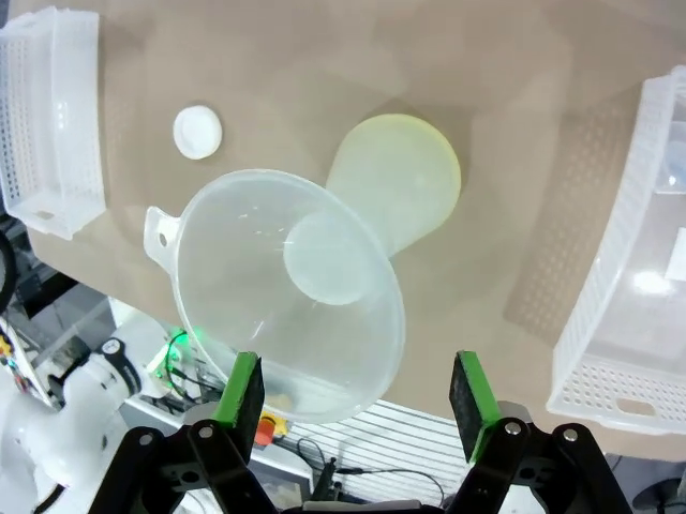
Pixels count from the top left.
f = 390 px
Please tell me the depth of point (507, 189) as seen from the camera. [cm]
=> About 29.4cm from the camera.
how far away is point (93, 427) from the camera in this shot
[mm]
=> I'd estimate 522mm.
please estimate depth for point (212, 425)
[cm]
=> It's roughly 9.3cm from the lens.
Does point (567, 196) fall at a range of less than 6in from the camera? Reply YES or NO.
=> NO
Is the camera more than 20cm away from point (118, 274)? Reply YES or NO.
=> YES
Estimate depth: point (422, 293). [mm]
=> 361mm from the camera.
